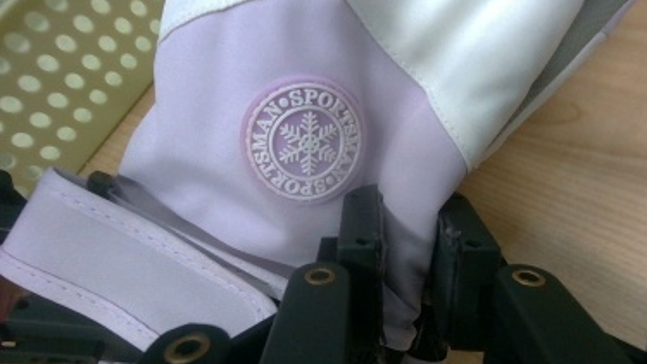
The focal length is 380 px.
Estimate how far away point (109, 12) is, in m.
0.220
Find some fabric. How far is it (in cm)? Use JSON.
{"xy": [406, 254], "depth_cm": 9.3}
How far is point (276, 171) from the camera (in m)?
0.089
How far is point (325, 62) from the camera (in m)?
0.084
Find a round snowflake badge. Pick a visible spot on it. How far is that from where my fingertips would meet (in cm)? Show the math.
Where the fingertips would meet: at (394, 223), depth ~ 11.2 cm
Round snowflake badge: at (304, 140), depth ~ 8.8 cm
Ahead = object depth - fingertip depth = 8.8 - 11.2 = -2.4 cm
Right of the fingertips ~ -2.3 cm
Down from the fingertips ~ -2.1 cm
Distance = sqrt(ahead**2 + right**2 + down**2) = sqrt((-2.4)**2 + (-2.3)**2 + (-2.1)**2) = 3.9 cm
